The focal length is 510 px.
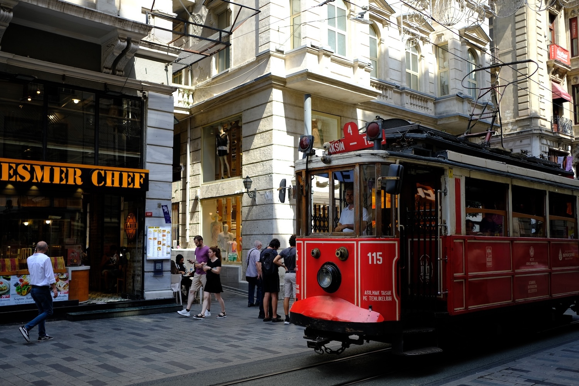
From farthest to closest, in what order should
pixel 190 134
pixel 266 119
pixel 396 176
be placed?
pixel 190 134 > pixel 266 119 > pixel 396 176

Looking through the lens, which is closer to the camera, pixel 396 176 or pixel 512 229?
pixel 396 176

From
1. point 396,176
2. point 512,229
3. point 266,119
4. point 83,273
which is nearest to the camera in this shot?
point 396,176

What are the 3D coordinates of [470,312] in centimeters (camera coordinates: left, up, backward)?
(-271, -179, -770)

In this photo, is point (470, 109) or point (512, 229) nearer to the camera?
point (512, 229)

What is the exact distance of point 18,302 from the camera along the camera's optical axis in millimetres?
11094

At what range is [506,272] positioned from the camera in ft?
28.1

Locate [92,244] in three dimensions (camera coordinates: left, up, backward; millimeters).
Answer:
(5816, -1507, -15141)

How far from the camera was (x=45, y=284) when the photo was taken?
9.17 metres

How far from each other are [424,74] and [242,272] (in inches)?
429

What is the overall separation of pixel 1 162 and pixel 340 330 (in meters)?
8.30

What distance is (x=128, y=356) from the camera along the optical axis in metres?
8.17

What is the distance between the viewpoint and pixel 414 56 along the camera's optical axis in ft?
67.8

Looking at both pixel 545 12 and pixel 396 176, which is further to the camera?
pixel 545 12

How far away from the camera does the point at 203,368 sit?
7.41 m

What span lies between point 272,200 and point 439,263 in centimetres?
888

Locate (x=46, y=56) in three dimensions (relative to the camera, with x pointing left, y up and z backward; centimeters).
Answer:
(567, 318, -1197)

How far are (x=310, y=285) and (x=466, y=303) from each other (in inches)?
91.7

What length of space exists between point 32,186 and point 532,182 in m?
10.4

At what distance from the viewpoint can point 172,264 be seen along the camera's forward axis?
14.4m

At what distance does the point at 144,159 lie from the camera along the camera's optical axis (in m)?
13.5

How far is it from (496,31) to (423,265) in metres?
27.5

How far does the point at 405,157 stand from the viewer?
7.16 m
